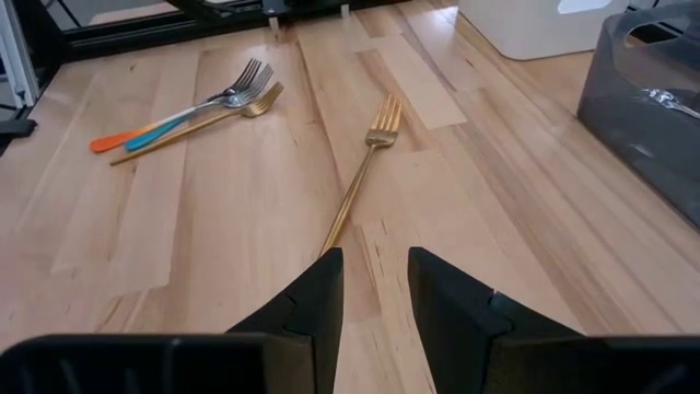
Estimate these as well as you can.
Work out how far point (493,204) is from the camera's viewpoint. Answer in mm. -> About 271 mm.
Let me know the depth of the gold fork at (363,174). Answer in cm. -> Somewhere near 30.2 cm.
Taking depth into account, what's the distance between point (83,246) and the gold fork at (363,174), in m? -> Just about 0.230 m.
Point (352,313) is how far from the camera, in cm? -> Close to 22.3 cm.
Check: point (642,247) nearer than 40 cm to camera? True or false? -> True.
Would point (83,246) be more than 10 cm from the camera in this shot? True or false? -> True.
